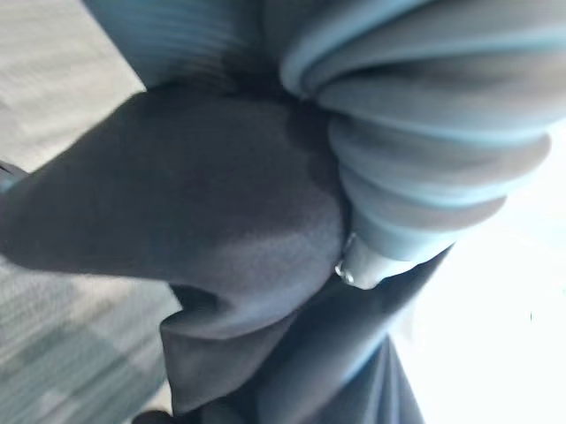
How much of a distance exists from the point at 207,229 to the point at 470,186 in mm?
75

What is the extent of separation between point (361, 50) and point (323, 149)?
0.035 metres

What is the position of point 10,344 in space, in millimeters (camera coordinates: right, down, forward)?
(-446, 198, 420)

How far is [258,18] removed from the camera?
2.51 inches

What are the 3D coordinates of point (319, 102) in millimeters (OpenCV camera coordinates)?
(8, -30, 69)

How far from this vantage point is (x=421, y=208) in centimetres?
7.1

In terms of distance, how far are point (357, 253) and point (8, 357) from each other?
2.005ft

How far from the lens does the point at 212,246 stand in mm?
88

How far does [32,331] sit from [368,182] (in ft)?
2.001

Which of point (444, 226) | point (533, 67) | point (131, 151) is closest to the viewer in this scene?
point (533, 67)

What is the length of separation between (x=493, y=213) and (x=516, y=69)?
3.9cm

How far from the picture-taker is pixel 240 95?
9.1cm

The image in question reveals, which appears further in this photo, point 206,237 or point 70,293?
point 70,293

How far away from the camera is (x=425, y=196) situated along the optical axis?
0.220 feet

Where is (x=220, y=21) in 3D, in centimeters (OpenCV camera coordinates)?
(-1.7, -4.9, 6.7)

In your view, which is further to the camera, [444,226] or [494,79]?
[444,226]

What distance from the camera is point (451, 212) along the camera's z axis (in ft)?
0.232

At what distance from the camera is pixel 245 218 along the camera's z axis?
3.43 inches

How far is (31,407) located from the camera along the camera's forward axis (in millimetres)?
437

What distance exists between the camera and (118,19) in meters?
0.073

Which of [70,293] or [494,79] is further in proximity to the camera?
[70,293]

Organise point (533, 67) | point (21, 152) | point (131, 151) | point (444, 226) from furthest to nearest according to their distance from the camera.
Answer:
point (21, 152) > point (131, 151) > point (444, 226) > point (533, 67)

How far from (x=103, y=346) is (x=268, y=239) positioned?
59.6cm
